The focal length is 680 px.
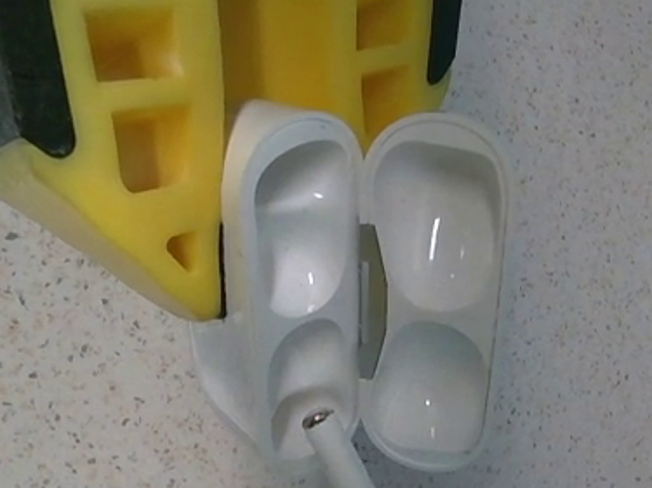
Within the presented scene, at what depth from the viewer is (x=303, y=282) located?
3.95 inches

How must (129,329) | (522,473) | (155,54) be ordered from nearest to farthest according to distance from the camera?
(155,54) → (129,329) → (522,473)

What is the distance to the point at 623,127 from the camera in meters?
0.496

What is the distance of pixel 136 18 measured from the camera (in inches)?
3.17

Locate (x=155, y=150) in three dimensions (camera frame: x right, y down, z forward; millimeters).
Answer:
(-22, -12, 91)

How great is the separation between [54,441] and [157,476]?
0.163 ft

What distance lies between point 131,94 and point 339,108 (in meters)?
0.032

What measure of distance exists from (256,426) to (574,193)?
16.12 inches

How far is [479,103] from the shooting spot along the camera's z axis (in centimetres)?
43.7

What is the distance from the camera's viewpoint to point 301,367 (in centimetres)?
10.5

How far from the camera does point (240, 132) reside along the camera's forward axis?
92 millimetres

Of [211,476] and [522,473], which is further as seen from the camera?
[522,473]

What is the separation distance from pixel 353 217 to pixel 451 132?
0.061 ft

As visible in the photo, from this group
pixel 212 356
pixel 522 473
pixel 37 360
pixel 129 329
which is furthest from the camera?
pixel 522 473

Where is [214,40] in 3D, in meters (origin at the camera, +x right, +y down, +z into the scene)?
(-0.014, -0.024, 0.086)

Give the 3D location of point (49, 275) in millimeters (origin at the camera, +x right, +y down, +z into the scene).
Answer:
(-124, 14, 306)

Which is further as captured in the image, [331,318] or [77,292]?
[77,292]

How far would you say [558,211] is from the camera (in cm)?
45.6

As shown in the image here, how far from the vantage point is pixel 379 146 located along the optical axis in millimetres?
95

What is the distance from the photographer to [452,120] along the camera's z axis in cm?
9.1

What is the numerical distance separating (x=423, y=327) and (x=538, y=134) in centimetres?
38.6

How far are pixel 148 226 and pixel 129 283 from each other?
0.052 ft

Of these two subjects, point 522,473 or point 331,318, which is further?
point 522,473
